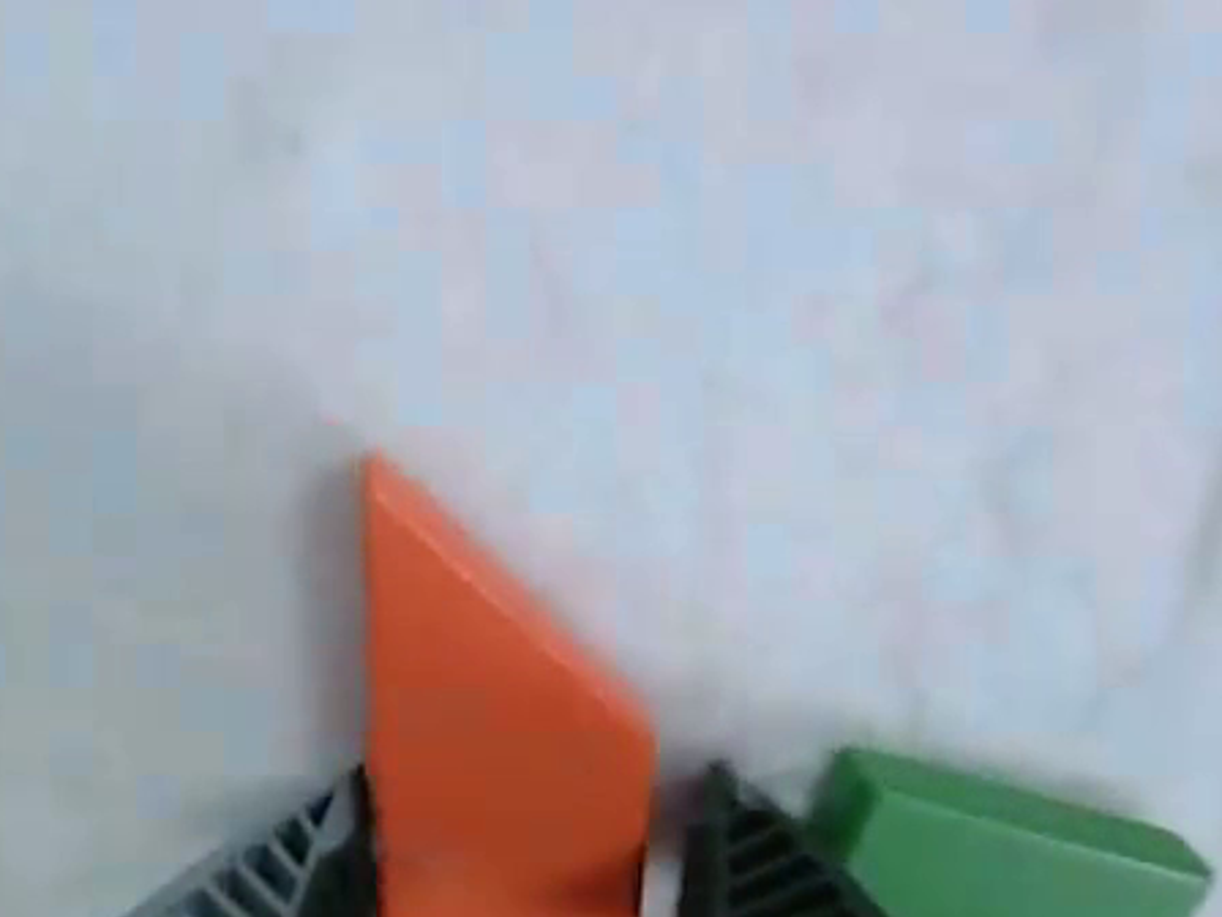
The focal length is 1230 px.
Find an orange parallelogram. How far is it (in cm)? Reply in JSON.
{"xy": [511, 751], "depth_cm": 10.8}
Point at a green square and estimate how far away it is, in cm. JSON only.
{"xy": [1046, 907], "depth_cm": 11.3}
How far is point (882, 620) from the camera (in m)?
0.110
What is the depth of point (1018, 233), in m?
0.098
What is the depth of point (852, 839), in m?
0.111
